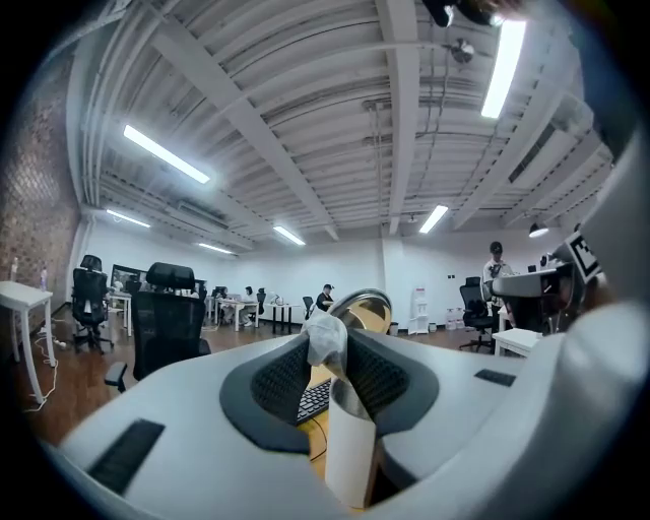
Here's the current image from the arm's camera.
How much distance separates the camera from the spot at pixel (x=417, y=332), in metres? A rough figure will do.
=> Approximately 3.13 metres.
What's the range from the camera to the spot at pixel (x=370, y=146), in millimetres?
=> 1729 millimetres.
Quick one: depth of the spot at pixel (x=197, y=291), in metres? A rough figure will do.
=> 3.08 metres from the camera.
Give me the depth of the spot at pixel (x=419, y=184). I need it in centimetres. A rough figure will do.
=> I'd say 239 centimetres.
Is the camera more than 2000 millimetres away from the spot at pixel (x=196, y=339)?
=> no
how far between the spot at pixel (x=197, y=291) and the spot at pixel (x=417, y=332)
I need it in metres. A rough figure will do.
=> Somewhere around 5.42 metres.
